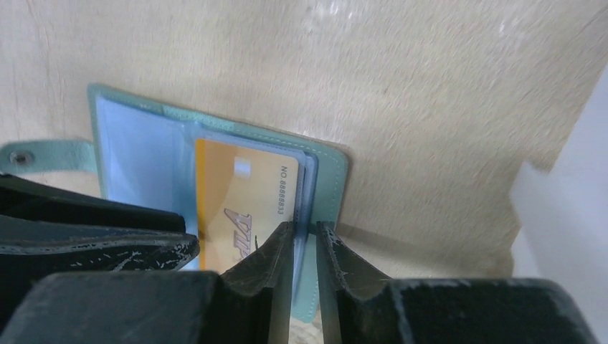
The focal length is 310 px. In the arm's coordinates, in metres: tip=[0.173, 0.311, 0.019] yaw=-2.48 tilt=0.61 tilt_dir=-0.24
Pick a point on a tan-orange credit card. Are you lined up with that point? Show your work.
Tan-orange credit card: at (246, 175)
Spot straight below the gripper: (310, 225)
Offset right in the image ≈ -0.031 m
Offset up in the image ≈ 0.024 m
Image right, in the arm's axes = (cos(yaw), sin(yaw)) = (cos(-2.48), sin(-2.48)) = (-0.789, -0.614)
Image up, in the arm's axes = (-sin(yaw), cos(yaw)) = (0.614, -0.789)
Move = offset right * image right + offset up * image up = -0.031 * (-0.789, -0.614) + 0.024 * (0.614, -0.789) = (0.039, 0.000) m
Goal = tip + move = (0.173, 0.311) + (0.039, 0.000) = (0.212, 0.311) m
Length of the move = sqrt(0.039^2 + 0.000^2) = 0.039 m
Lined up (within 0.02 m)? 0.039 >= 0.02, so no
